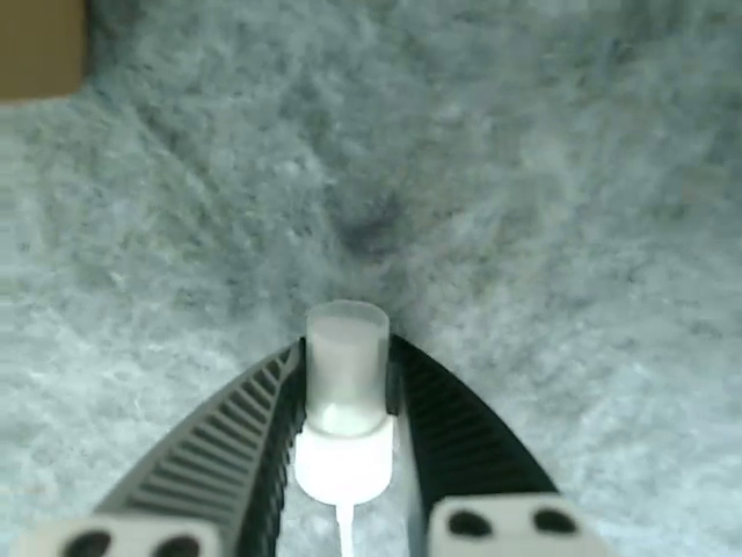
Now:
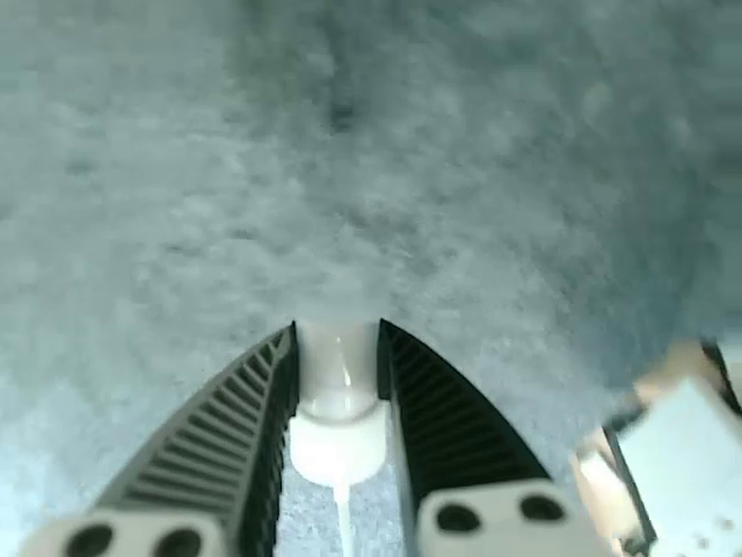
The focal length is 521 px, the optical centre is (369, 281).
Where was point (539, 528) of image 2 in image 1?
on the gripper
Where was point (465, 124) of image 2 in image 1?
[574, 166]
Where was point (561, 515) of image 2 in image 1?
on the gripper
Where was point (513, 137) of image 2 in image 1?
[666, 157]
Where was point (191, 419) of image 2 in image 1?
on the gripper
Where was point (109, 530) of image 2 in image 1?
on the gripper
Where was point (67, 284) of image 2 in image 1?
hidden
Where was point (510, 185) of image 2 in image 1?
[680, 233]
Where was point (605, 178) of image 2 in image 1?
out of view
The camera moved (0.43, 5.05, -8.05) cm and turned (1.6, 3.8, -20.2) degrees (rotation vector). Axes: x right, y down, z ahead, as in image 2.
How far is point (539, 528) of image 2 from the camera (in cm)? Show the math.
Same point in image 1: it moves with the camera, so can't triangulate
Estimated depth ≈ 7.1 cm
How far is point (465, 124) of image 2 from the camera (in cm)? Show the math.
Same point in image 1: (574, 166)
Lens distortion: small
Without the rotation = (574, 166) rotated by (-1.6, -3.8, 20.2) degrees = (559, 253)
Shift in y = 253 - 124 = 129 px
Pixels from centre = 253 - 281 = -28 px
Depth = (focal length · move down - pixels from centre · move ahead) / shift = (521 · 5.05 - (-28) · (-8.05)) / 129 = (2631.05 - 225.4) / 129 = 2405.65 / 129 = 18.6 cm
